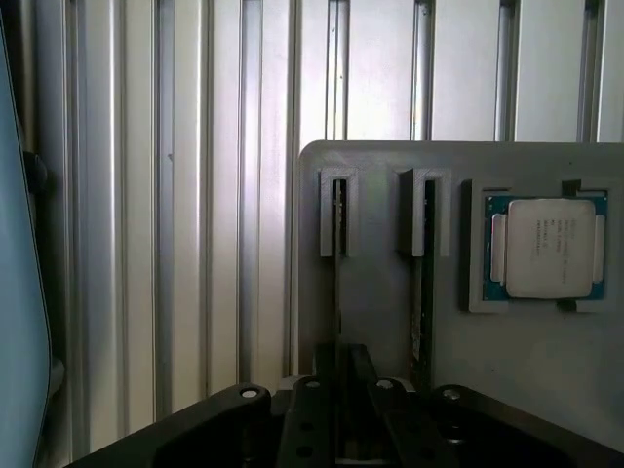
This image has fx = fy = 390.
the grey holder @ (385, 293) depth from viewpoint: 175mm
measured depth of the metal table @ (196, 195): 182mm
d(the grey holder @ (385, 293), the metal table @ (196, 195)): 100mm
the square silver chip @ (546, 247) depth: 161mm
